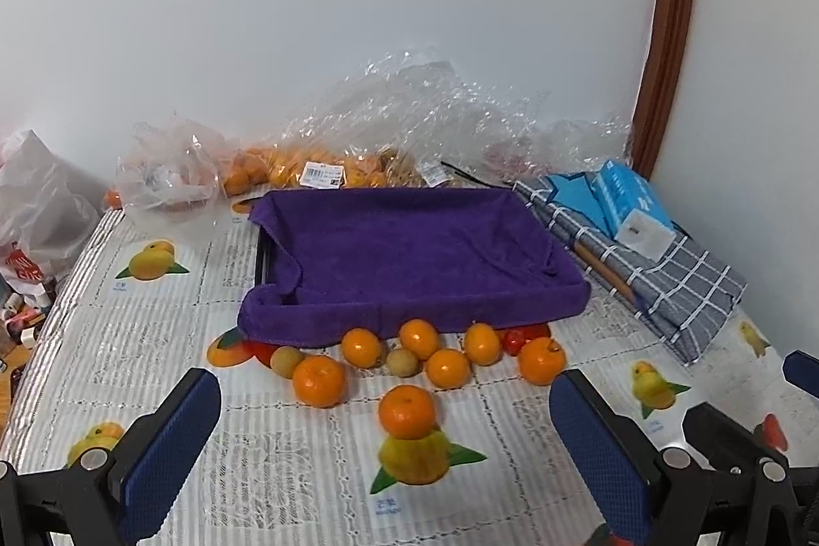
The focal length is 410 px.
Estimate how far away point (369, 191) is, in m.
0.499
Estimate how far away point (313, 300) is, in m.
0.376
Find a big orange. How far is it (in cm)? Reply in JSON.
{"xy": [405, 408], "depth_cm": 26.7}
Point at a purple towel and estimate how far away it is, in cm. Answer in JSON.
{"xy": [372, 259], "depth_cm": 43.8}
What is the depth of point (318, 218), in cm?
48.0
